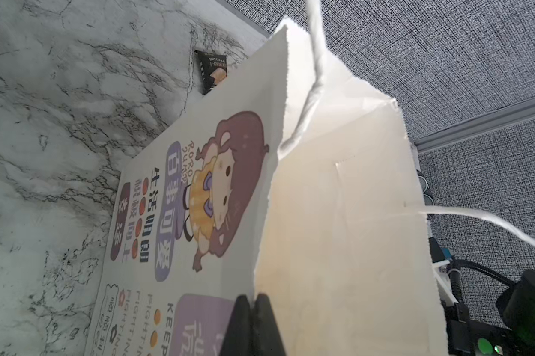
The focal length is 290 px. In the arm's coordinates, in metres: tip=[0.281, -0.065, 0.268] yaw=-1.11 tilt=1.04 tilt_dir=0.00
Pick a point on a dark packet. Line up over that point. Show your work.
Dark packet: pixel (211, 62)
Where the gripper would land: (200, 309)
Offset right in the picture ≈ 0.116 m
Offset up in the picture ≈ 0.312 m
Picture right, in the arm's axes = (cos(yaw), sin(yaw)) = (cos(-1.11), sin(-1.11)) = (0.445, -0.896)
Picture up, in the arm's axes = (-sin(yaw), cos(yaw)) = (0.896, 0.445)
Move = offset right * picture right + offset up * picture up = 0.116 * (0.445, -0.896) + 0.312 * (0.896, 0.445) = (0.331, 0.035) m
Goal = tip + move = (0.281, -0.065) + (0.331, 0.035) = (0.612, -0.030) m
Length of the move = sqrt(0.331^2 + 0.035^2) = 0.333 m
Lined up already (within 0.02 m)? 0.333 >= 0.02, so no
